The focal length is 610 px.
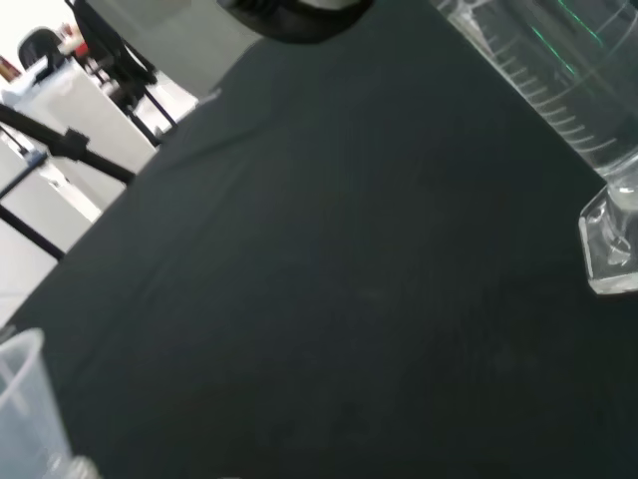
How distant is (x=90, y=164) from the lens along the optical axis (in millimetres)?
791

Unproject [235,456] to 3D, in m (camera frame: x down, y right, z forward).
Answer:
(0.103, -0.041, 0.292)

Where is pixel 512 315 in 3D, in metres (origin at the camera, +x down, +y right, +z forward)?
(0.032, 0.080, 0.257)

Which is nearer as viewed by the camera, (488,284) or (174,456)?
(488,284)

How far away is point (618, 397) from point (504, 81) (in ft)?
0.844

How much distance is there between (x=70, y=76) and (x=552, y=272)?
109.35 inches

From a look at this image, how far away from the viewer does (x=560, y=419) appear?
21.2 cm

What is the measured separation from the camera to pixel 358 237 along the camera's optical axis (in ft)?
1.215

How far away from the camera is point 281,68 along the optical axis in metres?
0.762

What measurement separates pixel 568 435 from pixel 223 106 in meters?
0.667

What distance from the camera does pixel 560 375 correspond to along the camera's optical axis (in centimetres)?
22.4

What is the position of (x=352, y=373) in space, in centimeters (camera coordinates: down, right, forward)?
(6.3, 1.4, 28.7)

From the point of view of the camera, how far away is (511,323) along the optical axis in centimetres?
25.4

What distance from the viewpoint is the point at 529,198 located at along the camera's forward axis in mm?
305

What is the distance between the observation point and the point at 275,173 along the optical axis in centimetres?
52.1

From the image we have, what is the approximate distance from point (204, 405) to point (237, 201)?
0.740ft

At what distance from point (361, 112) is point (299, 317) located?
0.230 metres

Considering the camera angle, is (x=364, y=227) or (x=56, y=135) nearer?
(x=364, y=227)

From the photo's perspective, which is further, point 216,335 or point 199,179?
point 199,179

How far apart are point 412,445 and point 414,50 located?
39.6cm

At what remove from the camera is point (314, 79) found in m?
0.649

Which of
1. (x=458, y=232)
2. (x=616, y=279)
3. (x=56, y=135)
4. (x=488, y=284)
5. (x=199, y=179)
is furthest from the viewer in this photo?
(x=56, y=135)

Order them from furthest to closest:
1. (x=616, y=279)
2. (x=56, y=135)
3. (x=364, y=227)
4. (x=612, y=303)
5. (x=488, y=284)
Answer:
(x=56, y=135) > (x=364, y=227) > (x=488, y=284) > (x=612, y=303) > (x=616, y=279)
